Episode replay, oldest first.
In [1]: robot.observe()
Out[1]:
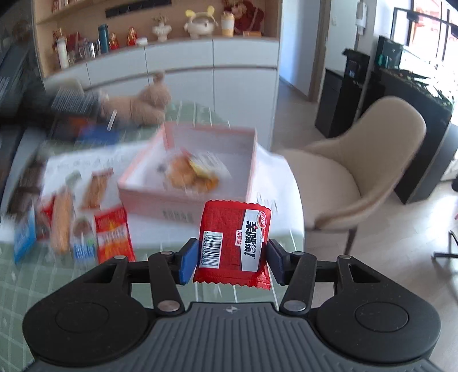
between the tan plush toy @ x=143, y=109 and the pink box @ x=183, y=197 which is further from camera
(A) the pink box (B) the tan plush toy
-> B
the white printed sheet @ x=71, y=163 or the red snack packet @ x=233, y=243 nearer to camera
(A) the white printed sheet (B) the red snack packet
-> B
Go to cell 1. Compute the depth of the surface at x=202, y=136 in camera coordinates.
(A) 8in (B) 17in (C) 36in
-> B
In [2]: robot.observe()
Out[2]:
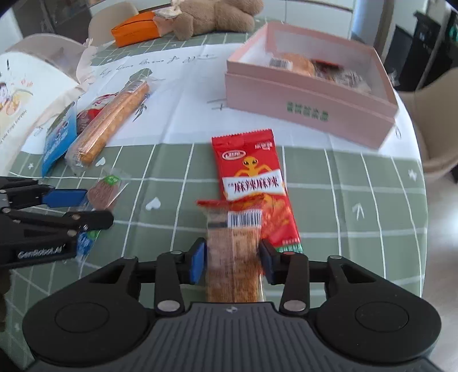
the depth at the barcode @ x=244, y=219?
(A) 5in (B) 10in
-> A
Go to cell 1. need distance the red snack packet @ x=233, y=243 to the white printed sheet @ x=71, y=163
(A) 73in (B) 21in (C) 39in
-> B
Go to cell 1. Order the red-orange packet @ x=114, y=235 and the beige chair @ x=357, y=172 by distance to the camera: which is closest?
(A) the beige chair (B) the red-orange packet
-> B
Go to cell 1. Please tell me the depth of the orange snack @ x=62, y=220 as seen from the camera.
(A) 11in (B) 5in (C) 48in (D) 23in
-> A
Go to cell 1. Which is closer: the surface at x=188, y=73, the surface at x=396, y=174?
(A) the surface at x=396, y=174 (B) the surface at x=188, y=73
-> A
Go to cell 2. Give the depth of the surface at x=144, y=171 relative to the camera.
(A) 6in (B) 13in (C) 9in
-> C
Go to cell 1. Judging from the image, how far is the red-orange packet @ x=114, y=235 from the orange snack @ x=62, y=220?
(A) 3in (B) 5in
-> B
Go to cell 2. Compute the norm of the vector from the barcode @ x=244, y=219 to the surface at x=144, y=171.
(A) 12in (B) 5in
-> B
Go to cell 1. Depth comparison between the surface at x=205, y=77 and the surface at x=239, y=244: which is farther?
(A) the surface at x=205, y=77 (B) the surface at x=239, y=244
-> A
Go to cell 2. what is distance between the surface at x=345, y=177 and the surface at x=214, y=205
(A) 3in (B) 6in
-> B
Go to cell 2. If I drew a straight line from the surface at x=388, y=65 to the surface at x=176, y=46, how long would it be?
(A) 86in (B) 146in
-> A
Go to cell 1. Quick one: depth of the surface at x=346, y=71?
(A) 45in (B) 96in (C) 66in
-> C
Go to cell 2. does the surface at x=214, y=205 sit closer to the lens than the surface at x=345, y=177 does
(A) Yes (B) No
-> A
